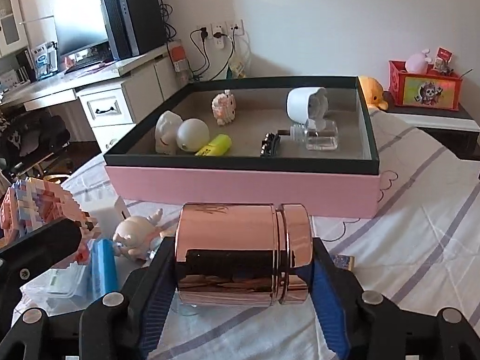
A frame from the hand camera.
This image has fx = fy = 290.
Question: Let's figure out how wide the shiny rose-gold metal cylinder is. Give it in m. Tell me briefly.
Answer: I'd say 0.049 m.

Question: Find which of the shiny rose-gold metal cylinder and the box at [334, 184] lies farther from the camera. Tell me briefly.
Answer: The box is deeper.

